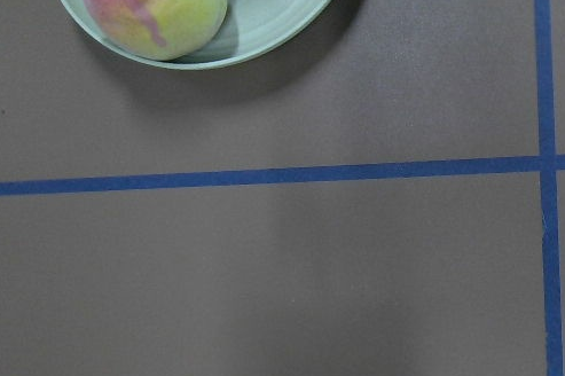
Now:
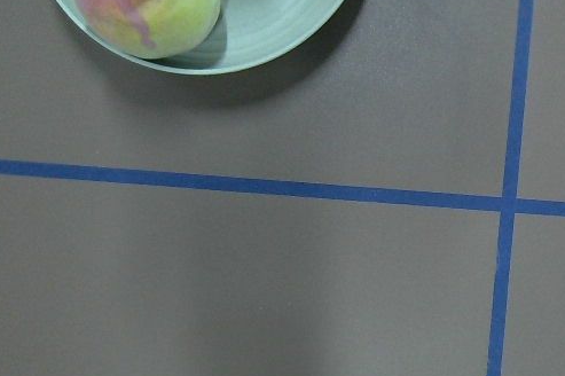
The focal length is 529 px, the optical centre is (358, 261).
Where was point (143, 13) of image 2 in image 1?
[151, 8]
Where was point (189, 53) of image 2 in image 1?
[202, 52]
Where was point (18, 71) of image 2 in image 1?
[47, 95]
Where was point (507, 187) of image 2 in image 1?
[543, 144]
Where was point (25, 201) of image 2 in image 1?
[59, 218]
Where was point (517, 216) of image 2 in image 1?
[559, 173]
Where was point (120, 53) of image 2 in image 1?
[135, 57]
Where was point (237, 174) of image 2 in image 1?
[260, 167]
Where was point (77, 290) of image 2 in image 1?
[112, 301]
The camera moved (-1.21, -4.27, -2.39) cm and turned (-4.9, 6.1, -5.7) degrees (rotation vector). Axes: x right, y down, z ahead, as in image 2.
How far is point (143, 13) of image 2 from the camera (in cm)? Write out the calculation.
In image 1: (151, 8)
Lens distortion: small
Without the rotation = (151, 8) rotated by (4.9, -6.1, 5.7) degrees = (102, -89)
Disparity in y = -89 - 13 = -102 px
Pixels from centre = -89 - 261 = -350 px
Depth = (focal length * move down - pixels from centre * move ahead) / disparity = (529 * (-4.27) - (-350) * (-2.39)) / (-102) = (-2258.83 - 836.5) / (-102) = -3095.33 / (-102) = 30.3 cm
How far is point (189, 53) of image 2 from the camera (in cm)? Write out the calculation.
In image 1: (202, 52)
Lens distortion: small
Without the rotation = (202, 52) rotated by (4.9, -6.1, 5.7) degrees = (157, -30)
Disparity in y = -30 - 53 = -83 px
Pixels from centre = -30 - 261 = -291 px
Depth = (focal length * move down - pixels from centre * move ahead) / disparity = (529 * (-4.27) - (-291) * (-2.39)) / (-83) = (-2258.83 - 695.49) / (-83) = -2954.32 / (-83) = 35.6 cm
